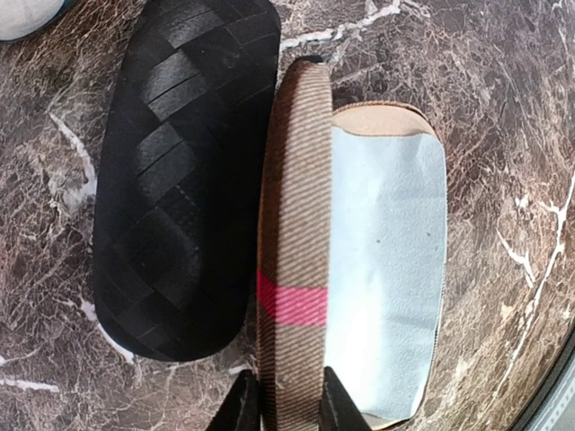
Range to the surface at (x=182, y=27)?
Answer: About 3.7in
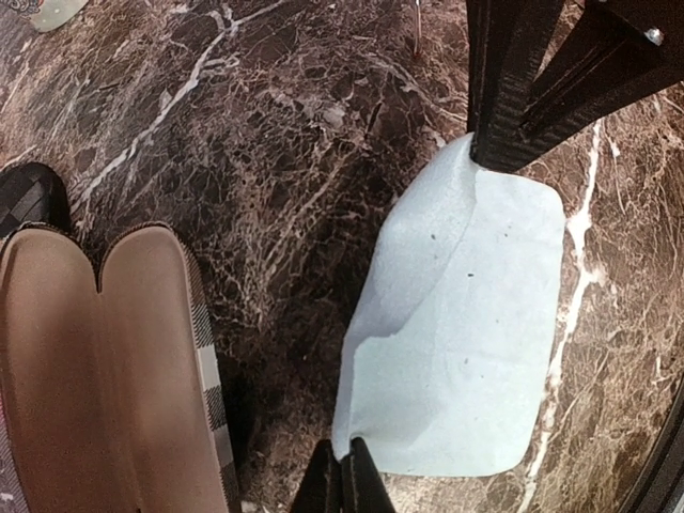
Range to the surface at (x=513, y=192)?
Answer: About 6.1in
